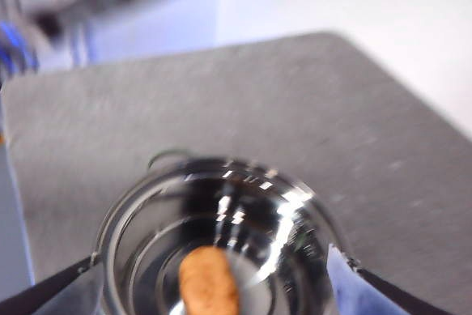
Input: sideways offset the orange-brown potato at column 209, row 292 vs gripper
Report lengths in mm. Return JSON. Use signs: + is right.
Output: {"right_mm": -10}
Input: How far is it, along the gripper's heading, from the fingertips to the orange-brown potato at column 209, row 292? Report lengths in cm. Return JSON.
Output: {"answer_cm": 20.8}
